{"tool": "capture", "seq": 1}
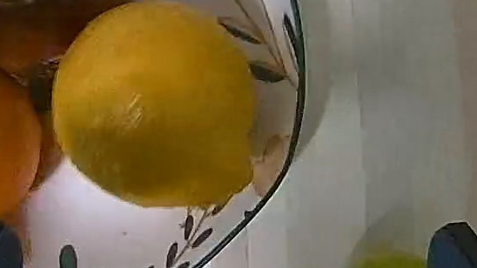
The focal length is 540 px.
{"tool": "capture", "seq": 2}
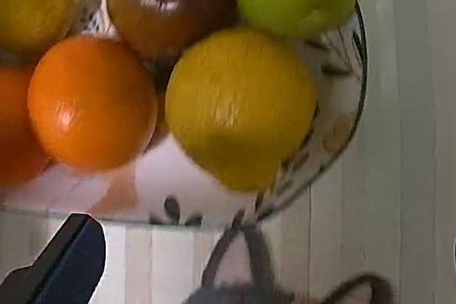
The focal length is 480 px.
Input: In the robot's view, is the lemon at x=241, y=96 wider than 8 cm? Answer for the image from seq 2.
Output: No
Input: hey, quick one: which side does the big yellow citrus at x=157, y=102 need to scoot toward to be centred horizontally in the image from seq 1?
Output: right
